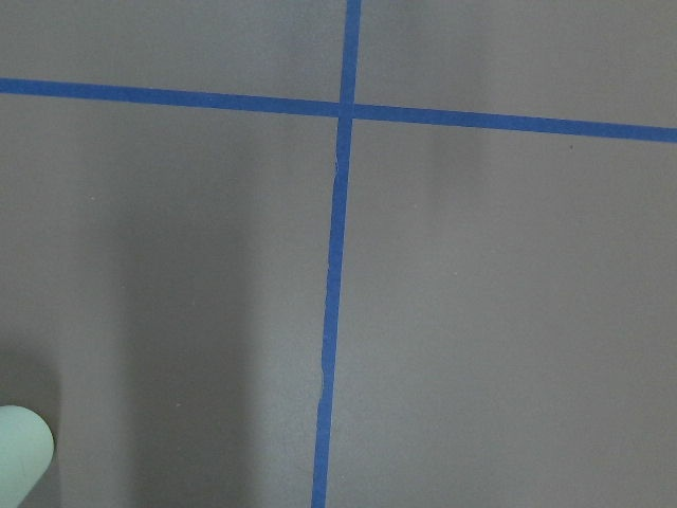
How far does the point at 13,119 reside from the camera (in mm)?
333

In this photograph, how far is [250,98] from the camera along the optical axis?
339mm

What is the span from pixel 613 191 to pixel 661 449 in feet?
0.655

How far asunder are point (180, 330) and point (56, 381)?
95 millimetres

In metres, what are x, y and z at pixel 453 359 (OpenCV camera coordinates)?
(0.084, 0.078, 0.357)

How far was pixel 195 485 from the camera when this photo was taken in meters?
0.355

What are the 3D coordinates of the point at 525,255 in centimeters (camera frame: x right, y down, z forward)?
(13.5, 0.2, 35.4)

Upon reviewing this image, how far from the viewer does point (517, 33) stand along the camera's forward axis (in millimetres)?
343

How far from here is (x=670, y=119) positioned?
35.1 cm

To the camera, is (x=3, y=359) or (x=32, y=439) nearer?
(x=32, y=439)

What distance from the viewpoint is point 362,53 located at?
340 millimetres

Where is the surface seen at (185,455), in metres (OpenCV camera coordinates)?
(-0.111, 0.147, 0.353)

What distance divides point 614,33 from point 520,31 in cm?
6.8

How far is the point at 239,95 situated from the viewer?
0.338m

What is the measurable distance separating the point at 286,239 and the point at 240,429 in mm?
141

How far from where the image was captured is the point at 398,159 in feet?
1.133

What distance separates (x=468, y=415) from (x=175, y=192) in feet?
0.872

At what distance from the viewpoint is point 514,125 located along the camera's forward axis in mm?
347

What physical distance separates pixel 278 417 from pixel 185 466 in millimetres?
76

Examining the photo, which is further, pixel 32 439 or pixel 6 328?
pixel 6 328
